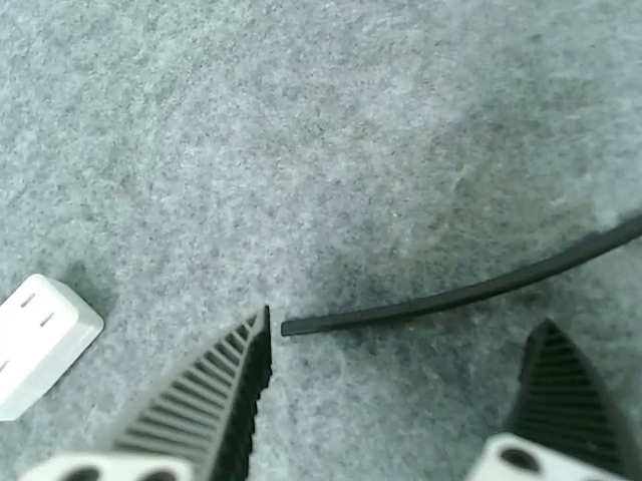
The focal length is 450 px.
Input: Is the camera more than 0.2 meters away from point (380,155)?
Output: Nope
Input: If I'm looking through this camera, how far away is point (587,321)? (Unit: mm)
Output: 133
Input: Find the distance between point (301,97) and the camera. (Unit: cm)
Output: 18.0
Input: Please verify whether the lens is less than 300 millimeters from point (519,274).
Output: Yep
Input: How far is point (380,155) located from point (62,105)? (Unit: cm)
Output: 15.9
